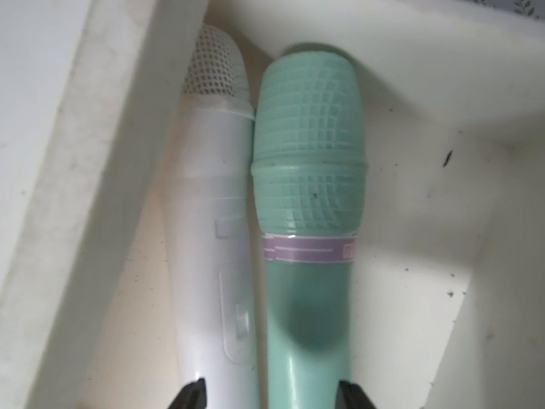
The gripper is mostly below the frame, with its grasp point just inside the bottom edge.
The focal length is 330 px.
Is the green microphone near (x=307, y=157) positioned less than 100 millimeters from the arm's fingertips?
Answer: yes
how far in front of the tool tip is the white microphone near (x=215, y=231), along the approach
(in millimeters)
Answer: That'd be 45 millimeters.
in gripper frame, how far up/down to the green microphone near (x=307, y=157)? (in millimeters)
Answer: Move 55 millimeters up.
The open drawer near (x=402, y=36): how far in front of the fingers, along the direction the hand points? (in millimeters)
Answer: The open drawer near (x=402, y=36) is 50 millimeters ahead.
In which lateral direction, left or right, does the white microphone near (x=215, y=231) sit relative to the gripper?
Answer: Going by the photo, left.
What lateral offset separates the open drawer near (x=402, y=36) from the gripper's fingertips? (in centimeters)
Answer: Probably 3.8 centimeters right.
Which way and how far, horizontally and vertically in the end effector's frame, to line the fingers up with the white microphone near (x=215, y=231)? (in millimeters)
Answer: It's 23 millimeters left and 28 millimeters up in the gripper's frame.
